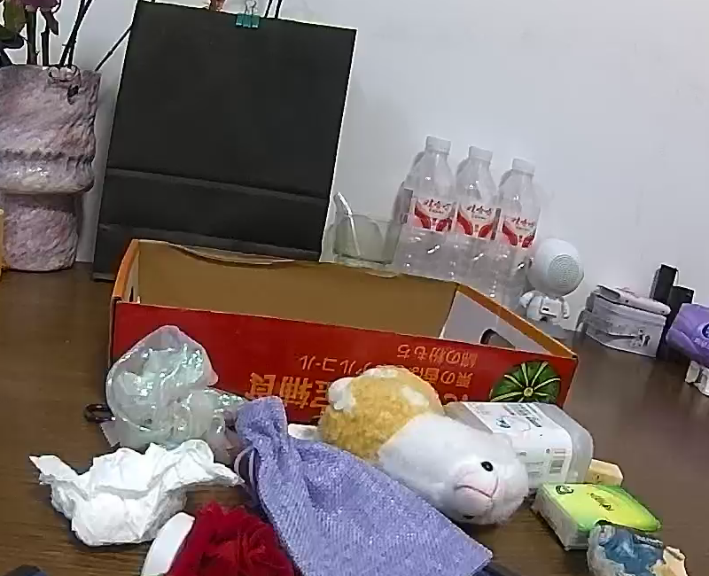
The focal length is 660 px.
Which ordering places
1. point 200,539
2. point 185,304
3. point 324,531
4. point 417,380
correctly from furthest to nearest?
point 185,304 > point 417,380 > point 324,531 > point 200,539

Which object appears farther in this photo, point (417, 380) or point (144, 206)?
point (144, 206)

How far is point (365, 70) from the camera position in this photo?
0.841m

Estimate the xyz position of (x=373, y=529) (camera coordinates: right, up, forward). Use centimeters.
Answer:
(1.1, -11.3, 29.7)

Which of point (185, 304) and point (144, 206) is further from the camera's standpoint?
point (144, 206)

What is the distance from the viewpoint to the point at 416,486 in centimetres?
32.3

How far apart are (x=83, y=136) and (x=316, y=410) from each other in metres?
0.465

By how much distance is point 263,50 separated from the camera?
711mm

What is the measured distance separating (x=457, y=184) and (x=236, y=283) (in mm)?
379

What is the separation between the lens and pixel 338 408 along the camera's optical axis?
0.347 meters

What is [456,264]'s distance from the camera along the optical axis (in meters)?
0.882

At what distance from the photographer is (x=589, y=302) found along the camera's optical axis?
0.980 m

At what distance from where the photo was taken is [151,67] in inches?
26.93

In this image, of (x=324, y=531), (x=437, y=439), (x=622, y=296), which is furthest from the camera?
(x=622, y=296)

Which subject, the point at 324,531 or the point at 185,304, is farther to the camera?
the point at 185,304

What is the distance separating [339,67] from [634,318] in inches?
21.53

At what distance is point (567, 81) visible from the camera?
90.0cm

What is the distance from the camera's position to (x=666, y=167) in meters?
0.963

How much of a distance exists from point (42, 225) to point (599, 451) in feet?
2.029

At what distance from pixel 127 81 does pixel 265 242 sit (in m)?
0.241

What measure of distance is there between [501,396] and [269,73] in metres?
0.452

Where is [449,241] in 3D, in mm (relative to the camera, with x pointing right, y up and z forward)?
(125, 63, 863)

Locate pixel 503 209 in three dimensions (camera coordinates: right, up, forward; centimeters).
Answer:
(20.1, 10.9, 87.5)
